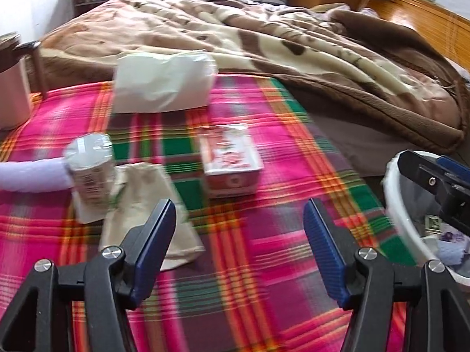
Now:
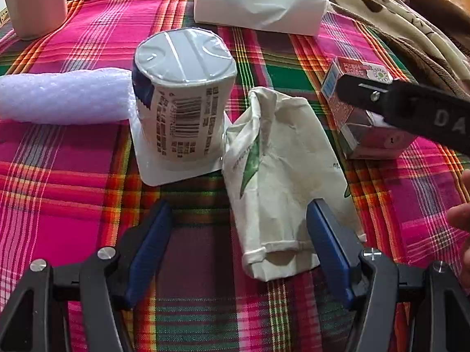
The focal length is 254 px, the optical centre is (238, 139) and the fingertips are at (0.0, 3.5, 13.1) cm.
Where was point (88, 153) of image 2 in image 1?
[52, 208]
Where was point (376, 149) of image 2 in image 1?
[224, 189]
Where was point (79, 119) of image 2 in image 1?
[45, 188]
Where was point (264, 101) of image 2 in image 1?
[130, 172]
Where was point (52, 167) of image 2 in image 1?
[32, 217]
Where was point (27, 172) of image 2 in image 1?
[17, 220]
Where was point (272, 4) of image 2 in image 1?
[165, 91]
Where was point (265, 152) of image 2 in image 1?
[137, 201]
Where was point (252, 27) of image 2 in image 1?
[154, 111]
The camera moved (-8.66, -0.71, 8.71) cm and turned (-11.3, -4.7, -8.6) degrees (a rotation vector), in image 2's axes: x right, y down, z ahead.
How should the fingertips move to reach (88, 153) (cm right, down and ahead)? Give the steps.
Match in image 1: (52, 208)
Lens distortion: too large to triangulate
Depth ≈ 12.9 cm
Right of the camera ≈ -8.7 cm
Down from the camera ≈ 0.8 cm
Offset = (right, down, depth) − fingertips = (-8.7, 0.8, 12.9) − (0.0, 3.5, 13.1) = (-8.7, -2.7, -0.2) cm
Would the fingertips close on that exact spot? no
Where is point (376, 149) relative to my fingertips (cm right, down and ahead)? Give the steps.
Match in image 1: (224, 189)
Lens distortion: too large to triangulate
Depth ≈ 14.5 cm
Right of the camera ≈ 8.8 cm
Down from the camera ≈ 0.7 cm
Offset = (right, down, depth) − fingertips = (8.8, 0.7, 14.5) − (0.0, 3.5, 13.1) = (8.8, -2.8, 1.4) cm
Would the fingertips close on that exact spot? no
